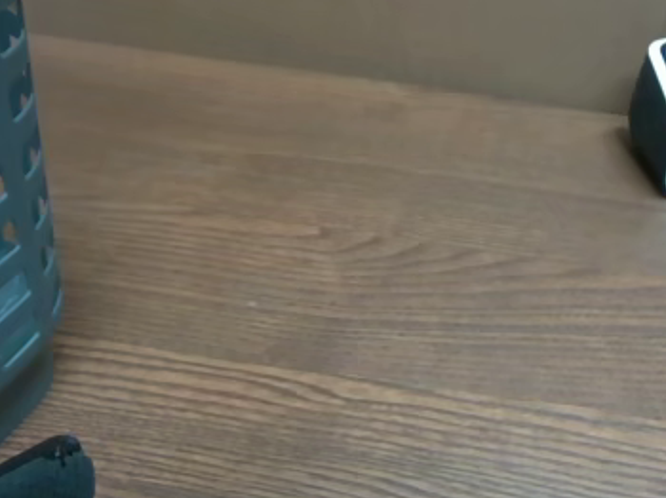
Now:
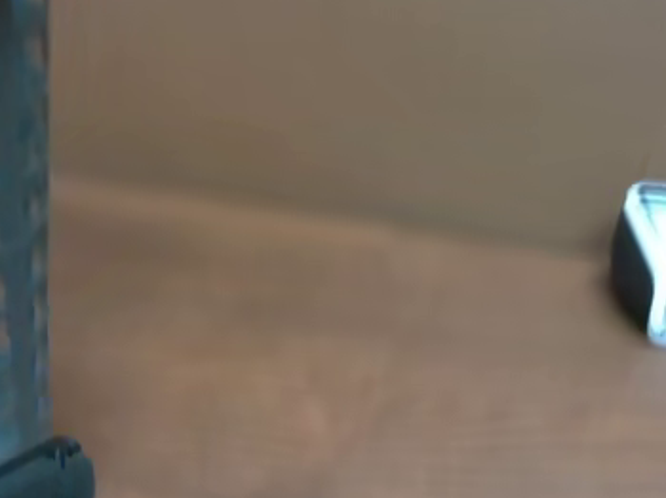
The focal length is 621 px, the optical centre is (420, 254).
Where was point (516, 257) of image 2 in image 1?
[530, 113]
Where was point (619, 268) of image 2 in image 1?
[637, 126]
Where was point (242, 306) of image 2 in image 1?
[247, 163]
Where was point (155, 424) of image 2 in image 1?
[166, 275]
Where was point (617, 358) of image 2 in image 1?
[633, 210]
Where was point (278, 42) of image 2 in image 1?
out of view
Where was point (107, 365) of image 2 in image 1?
[114, 221]
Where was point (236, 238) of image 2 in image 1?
[238, 96]
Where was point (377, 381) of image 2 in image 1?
[388, 233]
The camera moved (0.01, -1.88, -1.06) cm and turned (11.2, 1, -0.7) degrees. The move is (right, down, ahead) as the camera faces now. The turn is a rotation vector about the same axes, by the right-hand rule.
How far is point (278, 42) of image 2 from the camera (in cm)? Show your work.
Same point in image 1: out of view, so can't triangulate
Depth by eye ~ 58.6 cm
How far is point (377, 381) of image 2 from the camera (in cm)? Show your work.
Same point in image 1: (388, 233)
Lens distortion: small
Without the rotation = (388, 233) rotated by (-11.2, -1, 0.7) degrees = (376, 355)
Parallax in y = 355 - 381 = -26 px
Pixels from centre = 355 - 254 = 101 px
Depth = (focal length * move down - pixels from centre * move ahead) / parallax = (621 * (-1.88) - 101 * (-1.06)) / (-26) = (-1167.48 - (-107.06)) / (-26) = -1060.42 / (-26) = 40.8 cm
